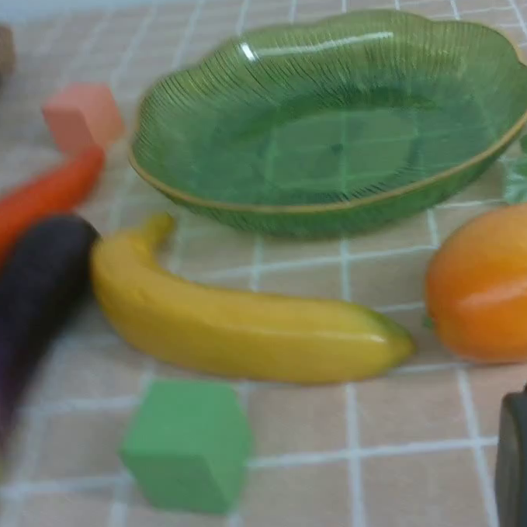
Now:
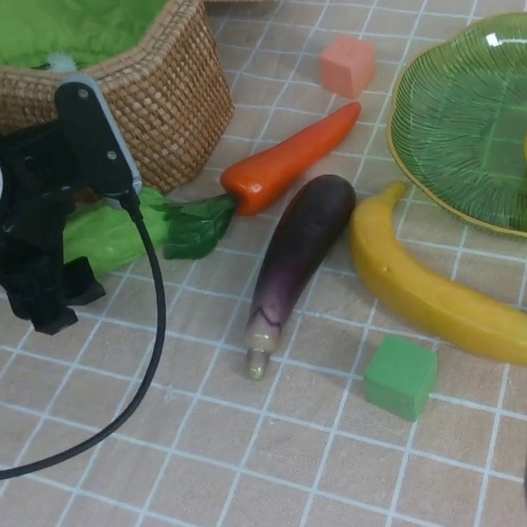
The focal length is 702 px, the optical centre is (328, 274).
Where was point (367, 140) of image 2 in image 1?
[119, 186]
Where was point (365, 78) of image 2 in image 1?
[111, 127]
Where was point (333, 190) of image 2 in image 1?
[61, 230]
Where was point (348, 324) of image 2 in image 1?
[110, 403]
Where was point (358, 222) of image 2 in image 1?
[98, 257]
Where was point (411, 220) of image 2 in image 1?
[190, 256]
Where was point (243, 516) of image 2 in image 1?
out of view
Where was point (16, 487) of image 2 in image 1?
out of view
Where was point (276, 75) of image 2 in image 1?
[3, 159]
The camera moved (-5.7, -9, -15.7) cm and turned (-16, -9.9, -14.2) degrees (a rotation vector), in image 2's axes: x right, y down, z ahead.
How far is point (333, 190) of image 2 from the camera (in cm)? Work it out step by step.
In image 1: (61, 230)
Lens distortion: small
Corrected for the turn = (61, 230) rotated by (16, 9.9, 14.2) degrees = (222, -19)
Shift in y = -19 - 190 = -209 px
Pixels from centre = -19 - 274 = -293 px
Depth = (focal length * move down - pixels from centre * move ahead) / shift = (702 * (-9) - (-293) * (-15.7)) / (-209) = (-6318 - 4600.1) / (-209) = -10918.1 / (-209) = 52.2 cm
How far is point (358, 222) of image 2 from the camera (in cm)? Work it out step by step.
In image 1: (98, 257)
Lens distortion: small
Corrected for the turn = (98, 257) rotated by (16, 9.9, 14.2) degrees = (253, 17)
Shift in y = 17 - 222 = -205 px
Pixels from centre = 17 - 274 = -257 px
Depth = (focal length * move down - pixels from centre * move ahead) / shift = (702 * (-9) - (-257) * (-15.7)) / (-205) = (-6318 - 4034.9) / (-205) = -10352.9 / (-205) = 50.5 cm
